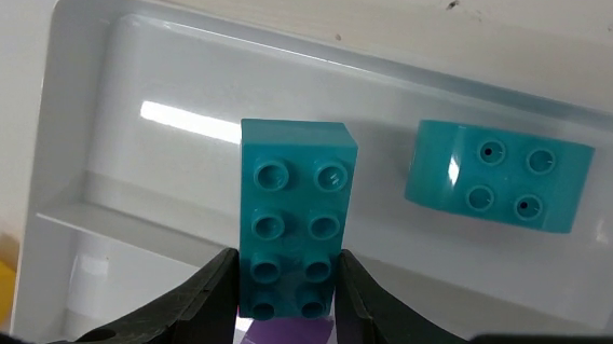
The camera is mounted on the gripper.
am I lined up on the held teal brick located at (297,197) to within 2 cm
no

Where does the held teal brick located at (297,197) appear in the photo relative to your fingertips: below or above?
above

